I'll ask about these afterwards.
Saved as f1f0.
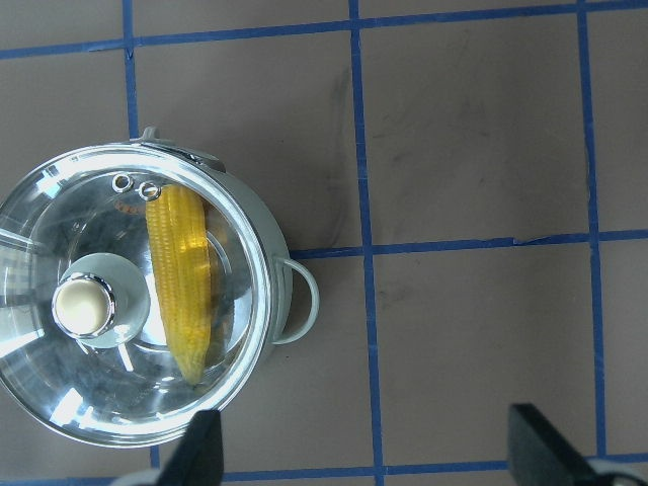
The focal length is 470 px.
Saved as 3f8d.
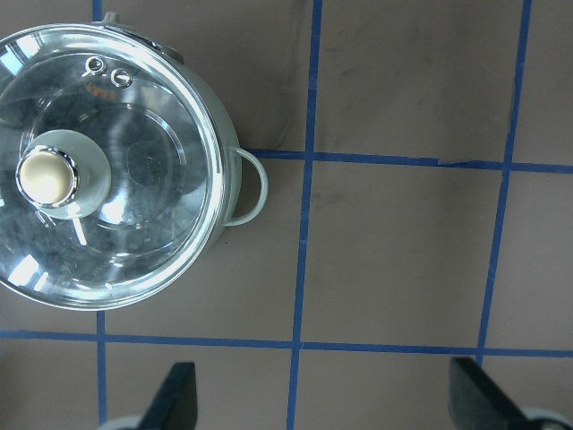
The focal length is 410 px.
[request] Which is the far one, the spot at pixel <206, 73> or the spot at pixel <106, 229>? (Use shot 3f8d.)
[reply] The spot at pixel <206, 73>
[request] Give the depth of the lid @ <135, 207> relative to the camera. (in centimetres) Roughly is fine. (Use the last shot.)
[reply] 38 cm
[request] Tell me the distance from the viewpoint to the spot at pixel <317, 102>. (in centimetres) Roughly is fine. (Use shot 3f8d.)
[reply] 47 cm
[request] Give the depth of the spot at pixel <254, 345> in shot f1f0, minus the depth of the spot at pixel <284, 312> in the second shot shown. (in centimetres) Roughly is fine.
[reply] -15 cm
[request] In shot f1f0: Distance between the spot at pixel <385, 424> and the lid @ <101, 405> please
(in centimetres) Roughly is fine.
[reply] 28 cm
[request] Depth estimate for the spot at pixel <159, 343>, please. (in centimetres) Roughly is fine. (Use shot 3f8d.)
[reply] 52 cm
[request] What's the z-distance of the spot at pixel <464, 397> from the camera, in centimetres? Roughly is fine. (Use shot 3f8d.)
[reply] 13 cm
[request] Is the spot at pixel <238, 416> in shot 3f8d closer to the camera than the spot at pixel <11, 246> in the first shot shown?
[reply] No
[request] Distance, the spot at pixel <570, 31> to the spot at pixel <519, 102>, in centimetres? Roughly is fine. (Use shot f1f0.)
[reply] 9 cm
